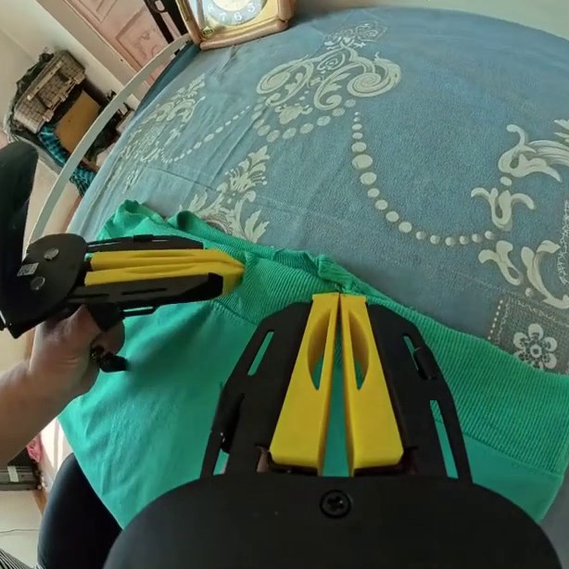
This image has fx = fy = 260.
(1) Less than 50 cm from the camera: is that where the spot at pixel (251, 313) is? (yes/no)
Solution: yes
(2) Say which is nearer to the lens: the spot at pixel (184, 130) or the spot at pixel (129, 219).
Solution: spot at pixel (129, 219)
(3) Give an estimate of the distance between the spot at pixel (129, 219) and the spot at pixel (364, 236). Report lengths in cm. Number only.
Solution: 39.7
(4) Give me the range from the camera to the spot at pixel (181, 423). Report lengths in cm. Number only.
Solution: 25.1
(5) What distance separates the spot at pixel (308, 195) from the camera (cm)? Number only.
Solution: 28.9
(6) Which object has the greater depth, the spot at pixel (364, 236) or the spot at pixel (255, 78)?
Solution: spot at pixel (255, 78)
